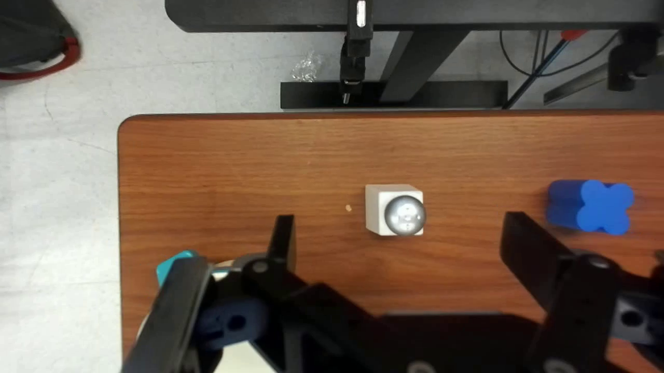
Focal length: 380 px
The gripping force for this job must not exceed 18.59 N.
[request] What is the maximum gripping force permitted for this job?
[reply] 18.59 N
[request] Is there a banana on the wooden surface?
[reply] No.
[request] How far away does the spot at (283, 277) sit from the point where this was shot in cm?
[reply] about 11cm
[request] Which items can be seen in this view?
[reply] The view shows a wooden surface, a white block with a silvery round part, a blue lobed object, a partly hidden teal item, dark gripper parts and a black metal frame.
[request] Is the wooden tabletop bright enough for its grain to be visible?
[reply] Yes, it is well lit.
